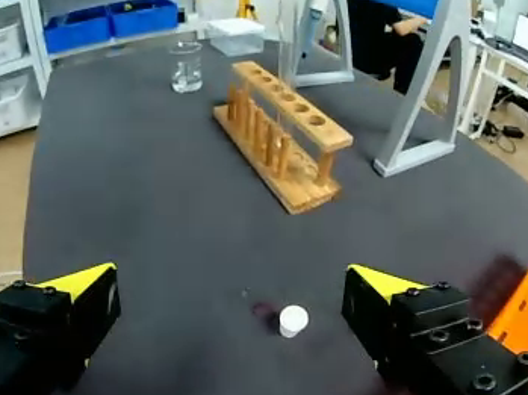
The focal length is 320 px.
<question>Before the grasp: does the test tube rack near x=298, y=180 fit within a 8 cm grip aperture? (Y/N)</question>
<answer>N</answer>
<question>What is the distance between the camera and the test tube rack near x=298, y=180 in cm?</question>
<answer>36.7</answer>
